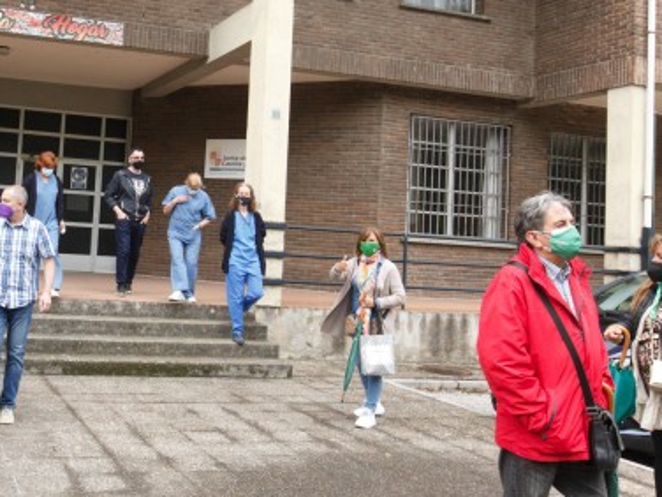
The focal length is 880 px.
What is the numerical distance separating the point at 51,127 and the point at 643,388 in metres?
12.4

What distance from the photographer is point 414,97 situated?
1491cm

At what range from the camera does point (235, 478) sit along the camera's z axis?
18.8 ft

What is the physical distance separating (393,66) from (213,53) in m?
3.15

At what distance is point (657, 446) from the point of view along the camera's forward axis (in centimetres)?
525

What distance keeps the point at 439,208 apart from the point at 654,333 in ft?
33.3

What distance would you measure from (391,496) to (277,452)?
1.12 meters

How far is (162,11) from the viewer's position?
12.9 m

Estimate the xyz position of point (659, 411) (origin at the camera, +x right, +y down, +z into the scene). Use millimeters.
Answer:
(1709, 841, 5094)

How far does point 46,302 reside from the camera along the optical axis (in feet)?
22.6

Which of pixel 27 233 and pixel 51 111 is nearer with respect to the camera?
pixel 27 233

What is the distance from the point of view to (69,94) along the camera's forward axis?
15.2m

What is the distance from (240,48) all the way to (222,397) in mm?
5436

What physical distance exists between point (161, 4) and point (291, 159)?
3549 millimetres

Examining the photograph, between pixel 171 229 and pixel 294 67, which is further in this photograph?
pixel 294 67

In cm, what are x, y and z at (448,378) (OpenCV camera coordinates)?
(132, 149, 1087)

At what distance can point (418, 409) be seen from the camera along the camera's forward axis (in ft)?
28.8

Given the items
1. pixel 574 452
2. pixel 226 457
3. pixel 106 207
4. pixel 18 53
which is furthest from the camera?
pixel 106 207

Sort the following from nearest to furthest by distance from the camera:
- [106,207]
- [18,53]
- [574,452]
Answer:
[574,452], [18,53], [106,207]

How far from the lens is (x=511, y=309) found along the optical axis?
12.2ft

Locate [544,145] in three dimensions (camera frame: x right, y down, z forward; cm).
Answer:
(370, -187, 1608)

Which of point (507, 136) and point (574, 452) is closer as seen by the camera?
point (574, 452)

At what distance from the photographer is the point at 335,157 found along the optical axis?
1476cm
